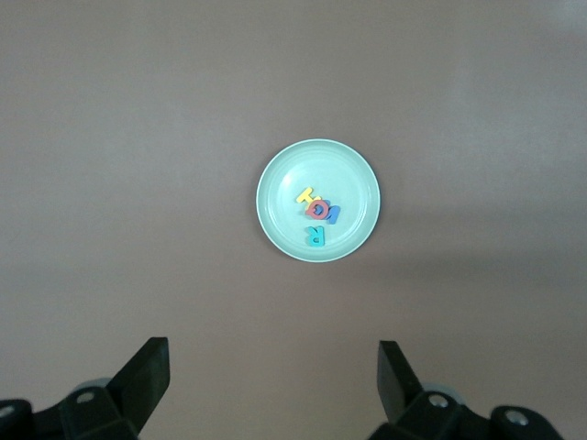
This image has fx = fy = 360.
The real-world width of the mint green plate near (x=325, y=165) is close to 0.20 m.
